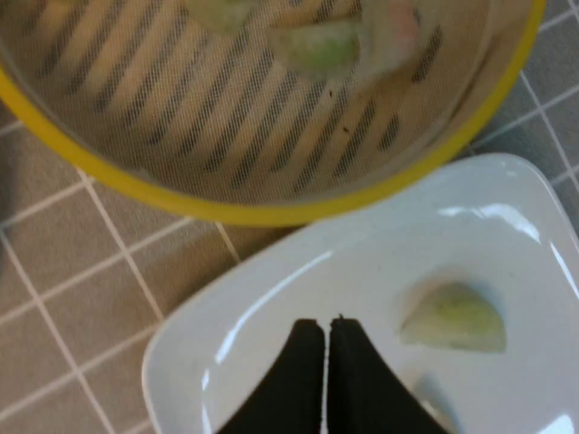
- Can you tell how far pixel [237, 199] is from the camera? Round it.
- 25 cm
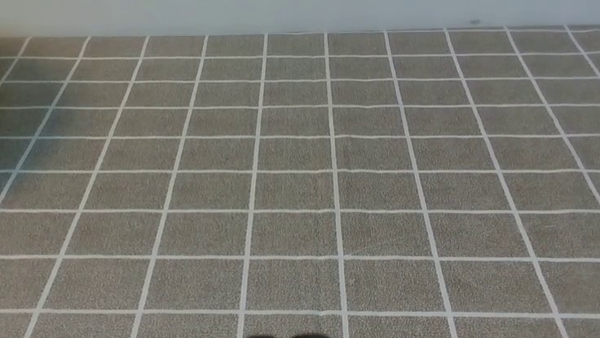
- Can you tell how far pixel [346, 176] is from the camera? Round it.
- 43 cm
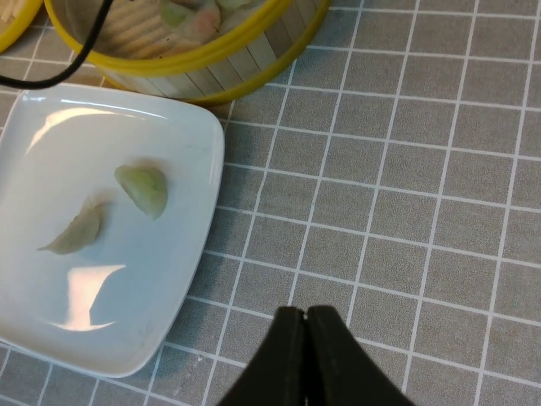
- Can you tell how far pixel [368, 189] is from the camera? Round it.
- 40 cm
